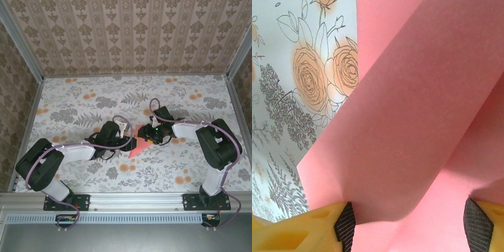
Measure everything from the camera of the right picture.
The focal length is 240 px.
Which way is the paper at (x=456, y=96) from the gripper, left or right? right
